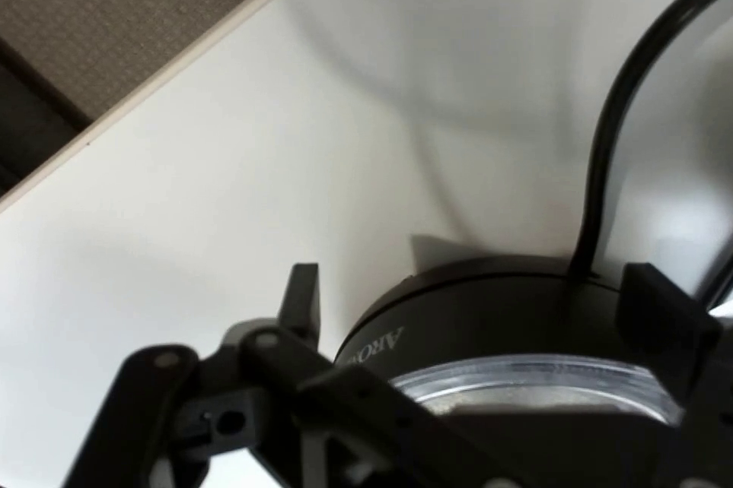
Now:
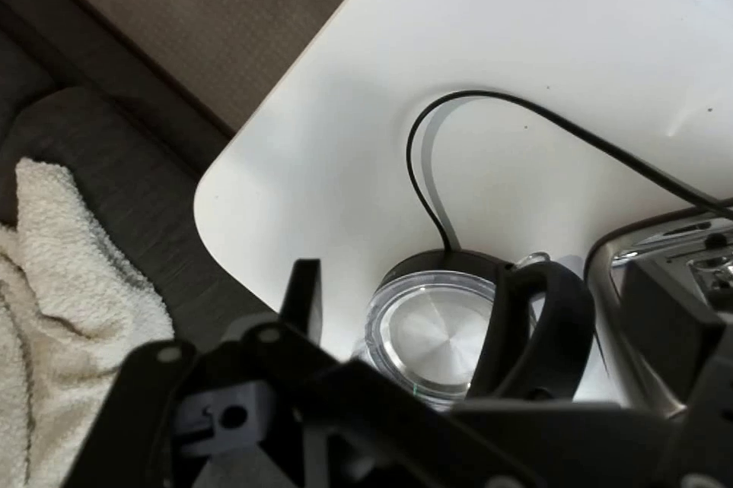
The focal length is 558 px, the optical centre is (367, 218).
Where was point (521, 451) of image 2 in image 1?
on the gripper
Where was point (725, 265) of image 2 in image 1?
out of view
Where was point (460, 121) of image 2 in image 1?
hidden
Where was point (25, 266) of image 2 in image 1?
out of view
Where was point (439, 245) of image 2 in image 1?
hidden
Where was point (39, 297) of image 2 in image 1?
out of view
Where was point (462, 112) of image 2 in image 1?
hidden
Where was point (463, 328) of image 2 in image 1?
out of view
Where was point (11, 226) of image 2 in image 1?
out of view
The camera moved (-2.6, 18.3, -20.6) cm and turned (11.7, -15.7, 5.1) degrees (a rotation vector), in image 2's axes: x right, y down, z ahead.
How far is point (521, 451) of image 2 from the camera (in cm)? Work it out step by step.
In image 1: it moves with the camera, so can't triangulate
Depth by eye ≈ 8.7 cm
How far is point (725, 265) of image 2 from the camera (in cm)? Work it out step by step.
In image 1: out of view, so can't triangulate
Depth by eye ≈ 39.0 cm
